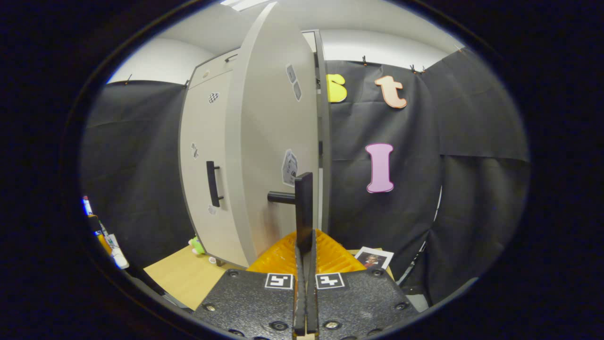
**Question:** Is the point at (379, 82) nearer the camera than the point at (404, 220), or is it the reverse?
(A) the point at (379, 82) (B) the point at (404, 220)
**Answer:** A

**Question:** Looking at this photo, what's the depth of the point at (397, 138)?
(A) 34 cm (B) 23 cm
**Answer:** A

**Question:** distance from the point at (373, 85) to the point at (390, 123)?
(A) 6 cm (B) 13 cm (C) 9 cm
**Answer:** B

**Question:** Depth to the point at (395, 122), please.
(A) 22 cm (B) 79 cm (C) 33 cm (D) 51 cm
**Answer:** C

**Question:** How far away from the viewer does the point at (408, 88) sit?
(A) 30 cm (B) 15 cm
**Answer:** A

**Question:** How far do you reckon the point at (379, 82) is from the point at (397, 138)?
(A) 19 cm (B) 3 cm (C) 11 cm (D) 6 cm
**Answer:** A

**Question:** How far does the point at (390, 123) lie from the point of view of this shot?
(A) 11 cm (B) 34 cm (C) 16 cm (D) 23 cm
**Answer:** B

